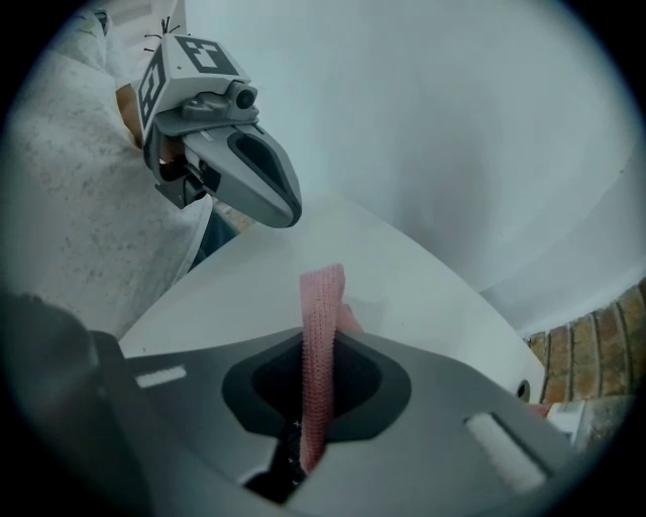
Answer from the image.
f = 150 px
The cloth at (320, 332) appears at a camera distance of 8.1 cm.
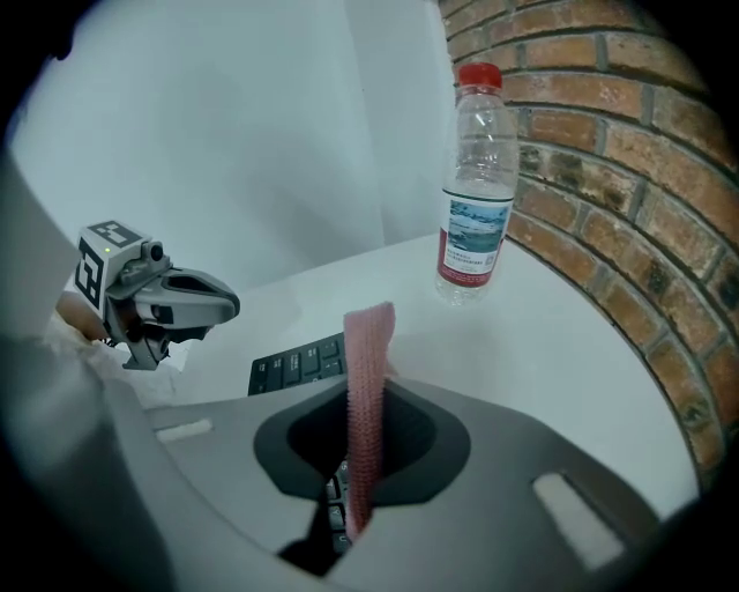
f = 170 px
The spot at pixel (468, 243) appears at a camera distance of 13.9 cm.
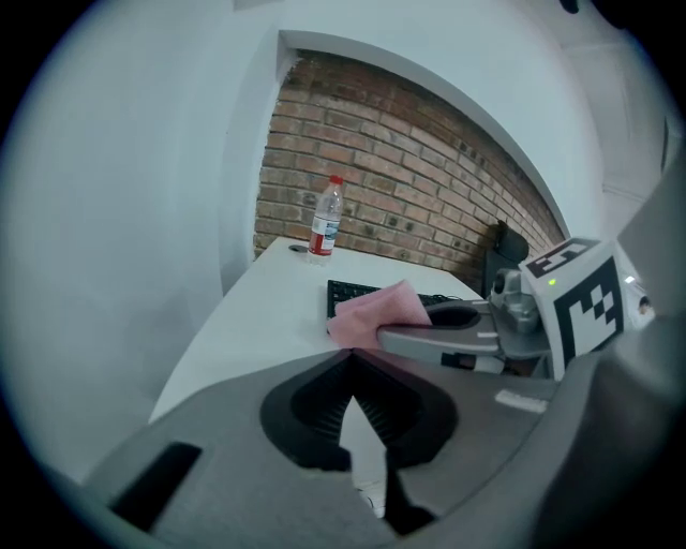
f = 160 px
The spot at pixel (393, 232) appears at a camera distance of 62.4 cm.
